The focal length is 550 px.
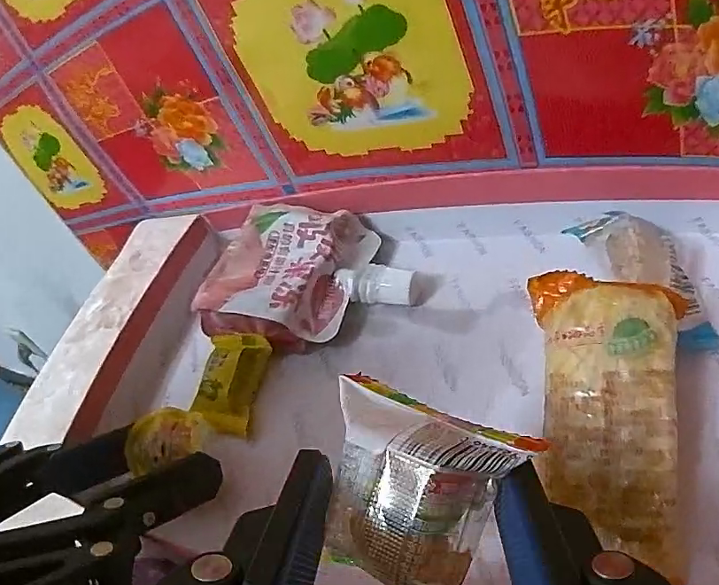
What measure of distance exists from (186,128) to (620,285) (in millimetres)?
265

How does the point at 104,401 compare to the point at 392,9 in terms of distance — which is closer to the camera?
the point at 392,9

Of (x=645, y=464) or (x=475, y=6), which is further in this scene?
(x=475, y=6)

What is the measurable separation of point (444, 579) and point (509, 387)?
94mm

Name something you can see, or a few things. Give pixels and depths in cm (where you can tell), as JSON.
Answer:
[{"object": "clear packet", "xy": [415, 500]}, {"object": "cracker pack", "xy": [610, 420], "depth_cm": 13.5}]

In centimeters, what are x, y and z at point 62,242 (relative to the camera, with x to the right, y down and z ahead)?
(-32.8, -5.8, 53.3)

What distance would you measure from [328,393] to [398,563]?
0.115 m

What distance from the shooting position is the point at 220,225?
0.990 feet

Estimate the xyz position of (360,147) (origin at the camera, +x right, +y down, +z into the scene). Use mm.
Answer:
(0, -77, 281)

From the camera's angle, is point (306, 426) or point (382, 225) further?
point (382, 225)

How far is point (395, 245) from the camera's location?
26.2 cm

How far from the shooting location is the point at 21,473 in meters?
0.181

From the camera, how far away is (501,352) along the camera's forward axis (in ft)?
0.649

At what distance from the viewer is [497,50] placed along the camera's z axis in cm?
20.8

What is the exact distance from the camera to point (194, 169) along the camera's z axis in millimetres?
343

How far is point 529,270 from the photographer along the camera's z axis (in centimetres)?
21.9

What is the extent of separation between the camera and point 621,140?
215 mm

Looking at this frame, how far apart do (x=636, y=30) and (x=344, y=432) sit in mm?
195
